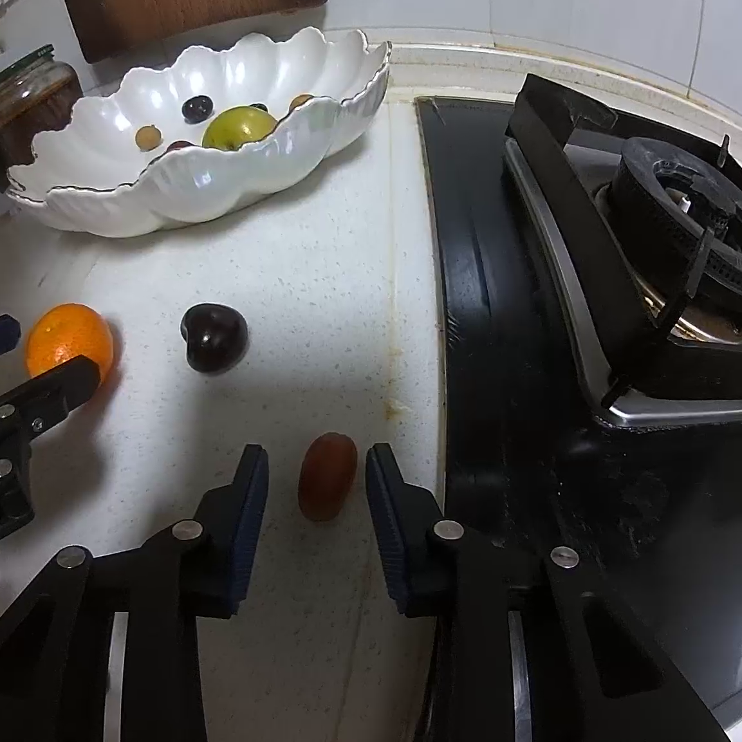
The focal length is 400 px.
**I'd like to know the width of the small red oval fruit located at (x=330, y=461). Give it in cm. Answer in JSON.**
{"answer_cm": 1.7}

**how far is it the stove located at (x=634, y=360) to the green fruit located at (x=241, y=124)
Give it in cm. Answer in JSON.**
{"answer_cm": 21.7}

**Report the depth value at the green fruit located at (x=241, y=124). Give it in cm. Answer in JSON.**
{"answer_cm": 19.5}

